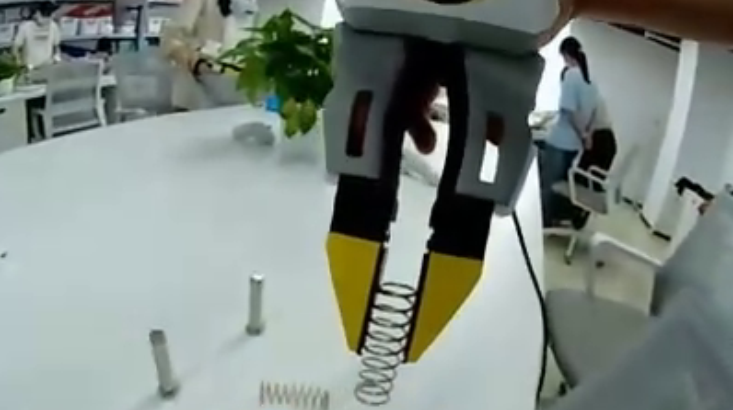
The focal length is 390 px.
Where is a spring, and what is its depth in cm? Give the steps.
Location: (310, 398)
Endpoints: (259, 392), (329, 400)
Span in pixels = sqrt((329 - 259)^2 + (400 - 392)^2) = 70 px
True span: about 5.3 cm
Depth = focal length * true span / span in pixels = 390 * 5.3 / 70 = 29.5 cm
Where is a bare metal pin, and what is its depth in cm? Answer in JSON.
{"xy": [168, 385], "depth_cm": 24.9}
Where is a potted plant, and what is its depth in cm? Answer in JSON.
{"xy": [282, 61], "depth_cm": 72.9}
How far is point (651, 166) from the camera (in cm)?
403.6
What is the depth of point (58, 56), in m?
3.07
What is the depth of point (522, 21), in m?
0.10
